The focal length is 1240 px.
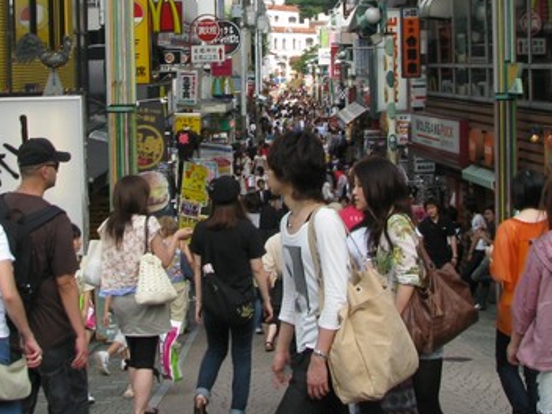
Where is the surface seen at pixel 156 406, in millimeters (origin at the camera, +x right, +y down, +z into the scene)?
(-912, 1511, 9555)

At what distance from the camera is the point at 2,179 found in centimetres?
1496

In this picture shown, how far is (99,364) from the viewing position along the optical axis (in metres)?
11.8

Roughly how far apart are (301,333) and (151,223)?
11.4ft

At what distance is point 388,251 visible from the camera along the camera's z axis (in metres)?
5.88

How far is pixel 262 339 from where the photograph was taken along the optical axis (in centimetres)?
1552

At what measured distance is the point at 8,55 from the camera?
63.7 feet

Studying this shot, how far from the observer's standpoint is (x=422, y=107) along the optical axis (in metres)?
28.8

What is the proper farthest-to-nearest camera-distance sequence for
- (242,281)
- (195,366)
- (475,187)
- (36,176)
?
(475,187)
(195,366)
(242,281)
(36,176)

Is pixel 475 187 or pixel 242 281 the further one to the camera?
pixel 475 187

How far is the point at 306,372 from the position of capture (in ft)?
17.4

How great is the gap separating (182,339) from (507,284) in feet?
26.6

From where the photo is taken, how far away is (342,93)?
70.6 meters

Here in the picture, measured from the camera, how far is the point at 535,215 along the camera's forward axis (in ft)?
22.2

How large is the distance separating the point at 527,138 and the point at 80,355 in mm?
15758

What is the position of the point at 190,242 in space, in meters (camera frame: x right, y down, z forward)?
(-0.59, 0.24, 8.68)

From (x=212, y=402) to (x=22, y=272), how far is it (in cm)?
407

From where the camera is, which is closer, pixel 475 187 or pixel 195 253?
pixel 195 253

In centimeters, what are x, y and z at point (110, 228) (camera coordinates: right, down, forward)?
(-113, 14, 848)

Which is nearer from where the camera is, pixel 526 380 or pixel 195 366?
pixel 526 380

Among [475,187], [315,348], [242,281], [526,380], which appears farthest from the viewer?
[475,187]

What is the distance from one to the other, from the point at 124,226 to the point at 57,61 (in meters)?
11.4

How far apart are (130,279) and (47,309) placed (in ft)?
7.14
